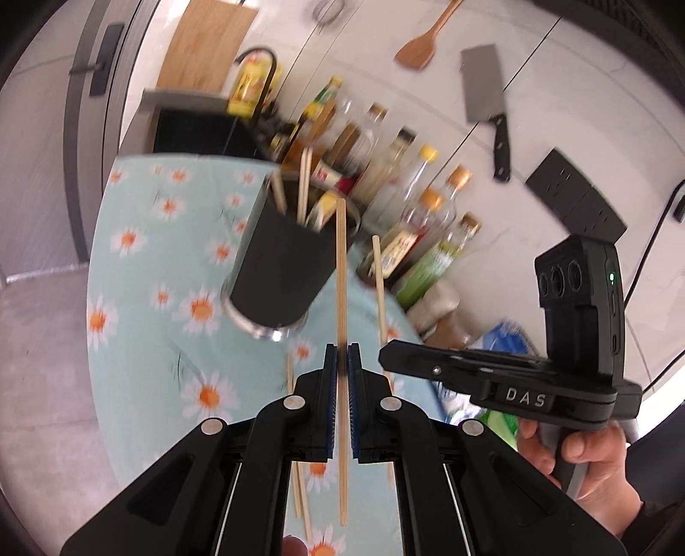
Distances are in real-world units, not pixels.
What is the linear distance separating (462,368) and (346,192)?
474 millimetres

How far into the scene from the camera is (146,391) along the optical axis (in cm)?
19.1

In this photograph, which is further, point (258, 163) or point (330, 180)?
point (258, 163)

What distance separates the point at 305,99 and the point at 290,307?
2.536ft

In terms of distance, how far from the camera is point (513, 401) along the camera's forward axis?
96mm

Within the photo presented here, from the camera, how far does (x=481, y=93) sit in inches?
13.12

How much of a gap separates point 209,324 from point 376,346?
23.9cm

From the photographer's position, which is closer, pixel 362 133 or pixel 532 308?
pixel 532 308

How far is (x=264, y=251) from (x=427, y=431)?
20.7cm

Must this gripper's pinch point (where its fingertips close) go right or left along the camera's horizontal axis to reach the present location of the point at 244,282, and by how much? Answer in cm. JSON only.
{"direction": "left", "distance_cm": 10.6}

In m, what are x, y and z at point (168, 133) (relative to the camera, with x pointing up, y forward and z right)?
(0.532, 0.650, -0.610)

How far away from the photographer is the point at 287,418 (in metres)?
0.072

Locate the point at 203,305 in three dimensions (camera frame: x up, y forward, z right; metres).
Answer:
(-0.023, 0.289, -0.171)

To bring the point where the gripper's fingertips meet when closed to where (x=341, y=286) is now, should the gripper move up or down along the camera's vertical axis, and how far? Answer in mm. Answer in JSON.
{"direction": "up", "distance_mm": 35}

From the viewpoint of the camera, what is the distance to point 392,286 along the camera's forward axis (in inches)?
19.32

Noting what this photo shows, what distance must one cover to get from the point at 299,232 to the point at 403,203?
0.313 meters

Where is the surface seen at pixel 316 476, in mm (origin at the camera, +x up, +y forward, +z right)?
(-199, 224, -29)

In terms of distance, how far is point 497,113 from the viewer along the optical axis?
12.71 inches

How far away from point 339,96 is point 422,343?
1.817ft

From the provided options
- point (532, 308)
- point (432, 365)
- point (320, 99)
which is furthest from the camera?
point (320, 99)

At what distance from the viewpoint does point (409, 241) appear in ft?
1.348

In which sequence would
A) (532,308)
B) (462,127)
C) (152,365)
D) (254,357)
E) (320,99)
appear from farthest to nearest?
(320,99) > (462,127) > (532,308) > (254,357) > (152,365)

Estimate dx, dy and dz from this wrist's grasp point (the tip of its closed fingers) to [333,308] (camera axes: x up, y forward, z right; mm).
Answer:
(2, 267, -16)

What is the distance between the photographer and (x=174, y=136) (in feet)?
2.219

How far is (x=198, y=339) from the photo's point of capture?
0.260 meters

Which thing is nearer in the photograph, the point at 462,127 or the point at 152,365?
the point at 152,365

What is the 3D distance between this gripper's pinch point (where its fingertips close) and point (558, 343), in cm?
14.7
